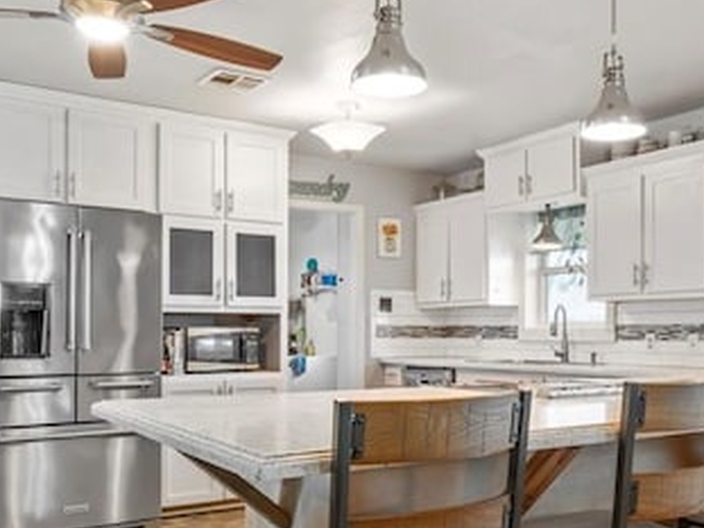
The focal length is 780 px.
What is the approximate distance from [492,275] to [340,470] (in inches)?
171

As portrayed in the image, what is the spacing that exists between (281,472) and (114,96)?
3.72 meters

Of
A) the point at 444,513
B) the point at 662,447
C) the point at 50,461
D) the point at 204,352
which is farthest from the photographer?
the point at 204,352

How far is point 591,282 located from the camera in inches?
185

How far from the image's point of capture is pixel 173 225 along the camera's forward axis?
15.7ft

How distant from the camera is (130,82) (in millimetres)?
4317

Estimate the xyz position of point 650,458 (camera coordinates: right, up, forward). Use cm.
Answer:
(92, -60, 233)

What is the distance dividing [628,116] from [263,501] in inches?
65.8

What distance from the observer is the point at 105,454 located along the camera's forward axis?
4.26 meters

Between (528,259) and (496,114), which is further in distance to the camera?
(528,259)

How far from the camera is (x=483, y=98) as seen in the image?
4.42 m

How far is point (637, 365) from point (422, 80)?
3.10 m

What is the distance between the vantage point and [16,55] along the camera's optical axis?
3915 millimetres

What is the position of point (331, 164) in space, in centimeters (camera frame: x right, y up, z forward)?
(-14, 73, 592)

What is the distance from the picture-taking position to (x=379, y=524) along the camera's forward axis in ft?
4.26

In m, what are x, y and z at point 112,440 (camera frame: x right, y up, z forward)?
(-1.31, -0.97, 4.28)

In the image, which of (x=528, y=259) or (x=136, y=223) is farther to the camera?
(x=528, y=259)

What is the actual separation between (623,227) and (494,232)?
1.16 metres

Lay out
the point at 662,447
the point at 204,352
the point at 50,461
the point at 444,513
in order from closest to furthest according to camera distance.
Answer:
the point at 444,513 → the point at 662,447 → the point at 50,461 → the point at 204,352

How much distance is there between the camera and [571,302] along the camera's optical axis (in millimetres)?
5380

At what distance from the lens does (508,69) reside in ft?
12.9

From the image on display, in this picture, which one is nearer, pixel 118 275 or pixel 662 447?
pixel 662 447

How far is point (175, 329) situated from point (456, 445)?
3951 mm
